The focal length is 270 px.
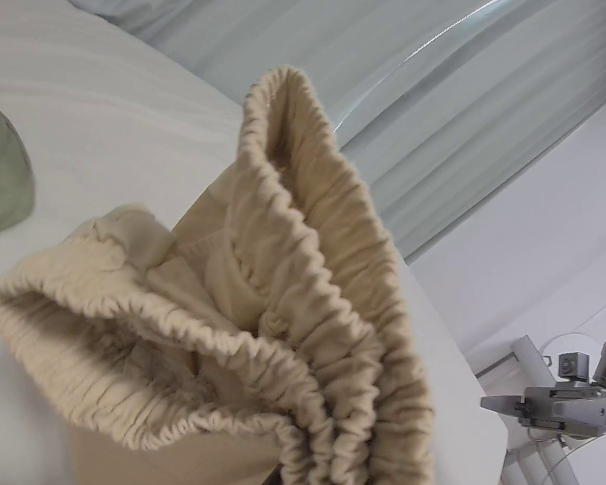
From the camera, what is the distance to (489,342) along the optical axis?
1.96 m

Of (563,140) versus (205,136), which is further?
(563,140)

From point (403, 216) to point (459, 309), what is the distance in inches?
32.70

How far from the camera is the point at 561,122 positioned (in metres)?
1.48

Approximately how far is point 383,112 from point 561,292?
216.4 cm

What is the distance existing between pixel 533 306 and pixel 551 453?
48.78 inches

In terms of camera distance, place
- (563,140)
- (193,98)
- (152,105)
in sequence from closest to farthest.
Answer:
(152,105), (193,98), (563,140)

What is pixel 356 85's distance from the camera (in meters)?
1.17

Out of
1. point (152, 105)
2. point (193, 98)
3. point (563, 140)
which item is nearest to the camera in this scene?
point (152, 105)

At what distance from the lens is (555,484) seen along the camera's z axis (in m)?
0.96

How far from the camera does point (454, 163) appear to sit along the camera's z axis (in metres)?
1.62

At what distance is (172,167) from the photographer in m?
0.38

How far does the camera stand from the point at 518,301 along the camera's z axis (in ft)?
5.22

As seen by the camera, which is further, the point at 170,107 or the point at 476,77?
the point at 476,77

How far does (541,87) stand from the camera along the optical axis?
126.3 cm

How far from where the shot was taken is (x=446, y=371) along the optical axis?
24.78 inches

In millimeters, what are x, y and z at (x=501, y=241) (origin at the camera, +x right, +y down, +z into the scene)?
(1480, -67, 1757)

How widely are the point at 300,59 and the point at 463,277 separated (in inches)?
70.57

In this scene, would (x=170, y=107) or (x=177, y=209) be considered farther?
(x=170, y=107)

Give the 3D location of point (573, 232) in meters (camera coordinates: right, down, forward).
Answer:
(1.909, -0.185, 1.429)

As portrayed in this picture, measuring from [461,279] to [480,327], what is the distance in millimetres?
400

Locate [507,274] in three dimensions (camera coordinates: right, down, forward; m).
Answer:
(1.492, 0.173, 1.672)

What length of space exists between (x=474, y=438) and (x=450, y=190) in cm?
167.0
